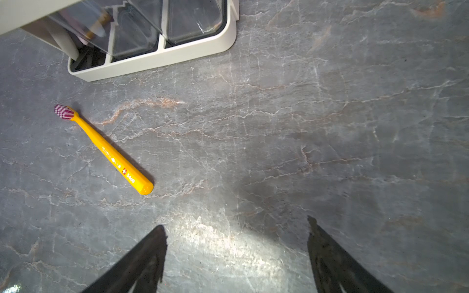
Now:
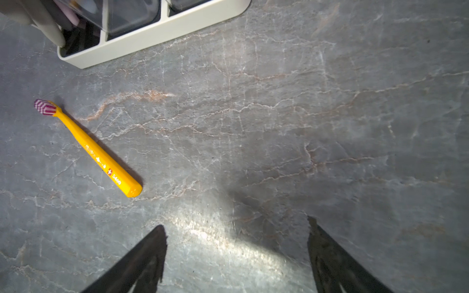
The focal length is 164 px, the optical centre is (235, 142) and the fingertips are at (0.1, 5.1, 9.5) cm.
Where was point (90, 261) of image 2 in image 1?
[101, 256]
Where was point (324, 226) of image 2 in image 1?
[319, 219]
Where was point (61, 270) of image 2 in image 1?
[73, 265]
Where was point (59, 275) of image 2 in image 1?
[71, 270]
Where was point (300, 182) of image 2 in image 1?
[297, 180]
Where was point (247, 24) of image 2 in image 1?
[251, 41]
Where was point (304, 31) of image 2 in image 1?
[301, 49]
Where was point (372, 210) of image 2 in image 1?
[360, 205]
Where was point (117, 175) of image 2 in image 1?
[131, 174]
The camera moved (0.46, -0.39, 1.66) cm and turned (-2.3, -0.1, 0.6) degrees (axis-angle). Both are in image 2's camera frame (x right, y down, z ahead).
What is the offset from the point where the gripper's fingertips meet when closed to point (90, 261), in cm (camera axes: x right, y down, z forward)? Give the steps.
In image 1: (101, 256)
Lens distortion: small
Corrected for the turn = (101, 256) rotated by (2.3, 0.1, -0.6) degrees = (106, 248)
Shift in x = 106 − 90 = 16 px
Pixels from centre = 106 − 235 = -129 px
Depth = (focal length × move right − pixels from centre × move ahead) ÷ shift = (164 × 0.46 − (-129) × 1.66) ÷ 16 = (75.44 − (-214.14)) ÷ 16 = 289.58 ÷ 16 = 18.1 cm
Right of the camera ≈ -16.1 cm
Down from the camera ≈ 12.3 cm
From the fingertips = (right, down, depth) − fingertips = (-16.1, 12.3, 18.1) − (0.1, 5.1, 9.5) = (-16.2, 7.2, 8.6) cm
Between the fingers? no
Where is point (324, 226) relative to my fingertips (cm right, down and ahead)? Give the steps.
In image 1: (319, 219)
Lens distortion: small
Corrected for the turn = (319, 219) rotated by (2.3, 0.1, -0.6) degrees = (319, 210)
Shift in y = 210 − 226 = -16 px
Pixels from centre = 210 − 142 = 68 px
Depth = (focal length × move down − pixels from centre × move ahead) ÷ shift = (164 × (-0.39) − 68 × 1.66) ÷ (-16) = (-63.96 − 112.88) ÷ (-16) = -176.84 ÷ (-16) = 11.1 cm
Right of the camera ≈ 6.0 cm
Down from the camera ≈ 5.3 cm
From the fingertips = (right, down, depth) − fingertips = (6.0, 5.3, 11.1) − (0.1, 5.1, 9.5) = (5.9, 0.2, 1.6) cm
Between the fingers? no
